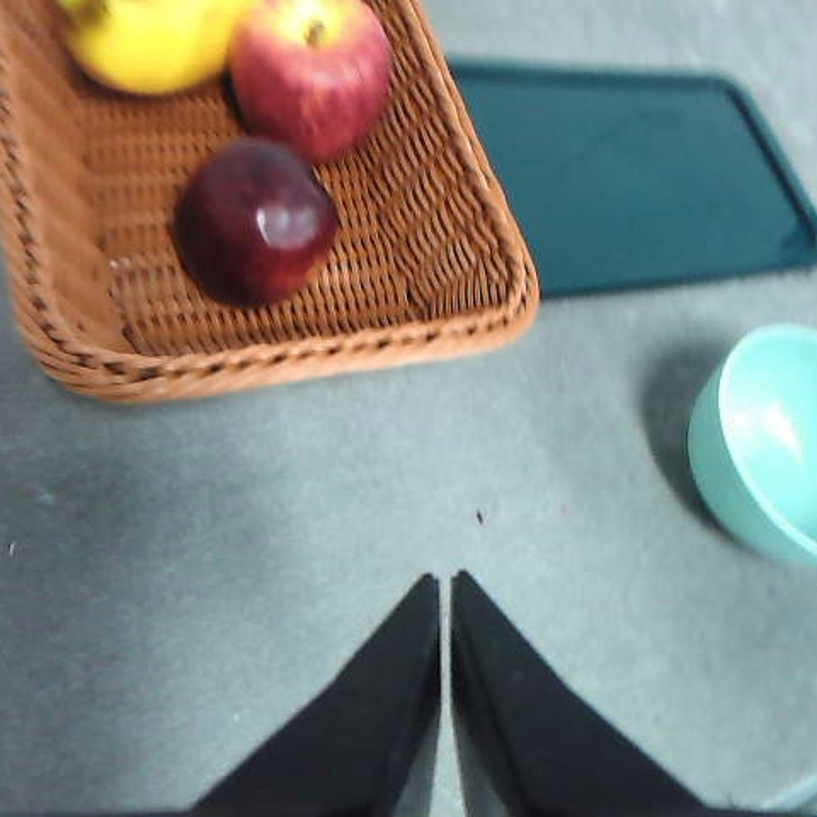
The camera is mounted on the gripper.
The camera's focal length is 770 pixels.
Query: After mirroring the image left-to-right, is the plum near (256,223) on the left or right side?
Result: right
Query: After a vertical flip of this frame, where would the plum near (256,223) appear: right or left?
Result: left
